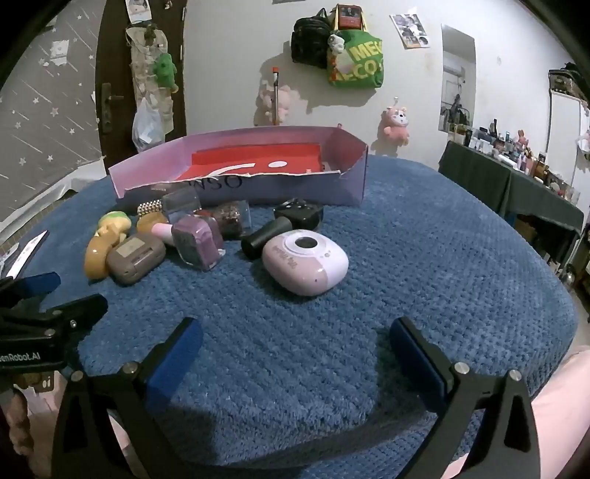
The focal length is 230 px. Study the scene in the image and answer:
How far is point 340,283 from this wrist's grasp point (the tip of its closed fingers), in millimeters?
36

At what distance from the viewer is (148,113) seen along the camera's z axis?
798 mm

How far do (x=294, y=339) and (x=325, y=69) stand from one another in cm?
147.8

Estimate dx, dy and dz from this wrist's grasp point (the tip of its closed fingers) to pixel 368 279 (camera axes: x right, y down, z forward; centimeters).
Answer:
(4.8, -2.1, 1.6)

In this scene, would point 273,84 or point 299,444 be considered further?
point 273,84

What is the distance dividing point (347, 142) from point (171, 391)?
33.3 cm

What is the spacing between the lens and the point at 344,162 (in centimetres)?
31.6

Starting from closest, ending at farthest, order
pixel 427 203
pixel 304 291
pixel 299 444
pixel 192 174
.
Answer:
pixel 299 444 → pixel 304 291 → pixel 427 203 → pixel 192 174

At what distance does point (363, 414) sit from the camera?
0.252 ft

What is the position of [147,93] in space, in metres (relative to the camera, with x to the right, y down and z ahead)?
(-0.796, -0.875, 0.772)

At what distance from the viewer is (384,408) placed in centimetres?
7.8

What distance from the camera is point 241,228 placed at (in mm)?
187

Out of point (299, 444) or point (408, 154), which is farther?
point (408, 154)

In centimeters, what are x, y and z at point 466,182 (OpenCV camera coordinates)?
(100.9, -43.2, 100.3)

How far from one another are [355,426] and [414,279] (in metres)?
0.107

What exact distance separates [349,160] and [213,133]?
0.907 feet

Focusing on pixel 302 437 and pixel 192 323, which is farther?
pixel 192 323

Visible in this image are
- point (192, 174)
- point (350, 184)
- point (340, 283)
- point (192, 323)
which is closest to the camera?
point (192, 323)

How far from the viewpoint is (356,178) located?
0.707 feet

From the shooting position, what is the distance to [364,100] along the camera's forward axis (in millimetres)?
1124

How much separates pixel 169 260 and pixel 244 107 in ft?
4.787

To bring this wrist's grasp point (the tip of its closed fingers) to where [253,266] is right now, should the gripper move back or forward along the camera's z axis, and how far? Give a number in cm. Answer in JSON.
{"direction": "forward", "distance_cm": 2.8}

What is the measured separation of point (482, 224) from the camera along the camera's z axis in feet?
0.717

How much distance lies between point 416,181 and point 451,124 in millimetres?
1405

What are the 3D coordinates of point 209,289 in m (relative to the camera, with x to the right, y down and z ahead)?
(-0.056, 0.022, 0.139)

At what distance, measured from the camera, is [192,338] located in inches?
3.71

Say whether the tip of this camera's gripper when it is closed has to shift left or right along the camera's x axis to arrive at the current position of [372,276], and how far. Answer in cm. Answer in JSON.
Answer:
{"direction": "right", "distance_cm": 5.1}
